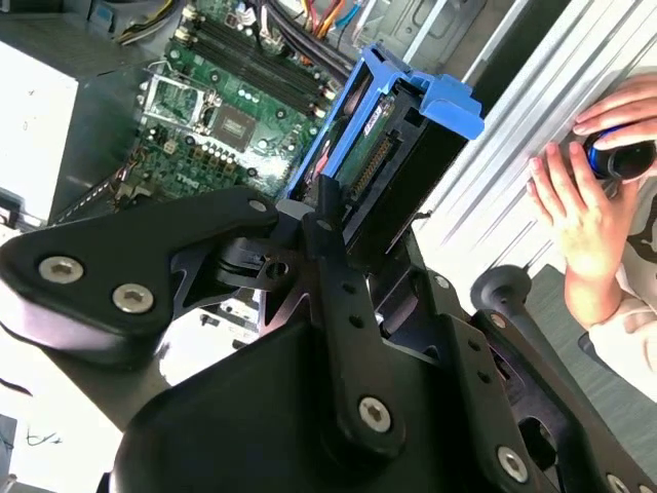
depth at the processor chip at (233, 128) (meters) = 0.44
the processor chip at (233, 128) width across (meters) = 0.04
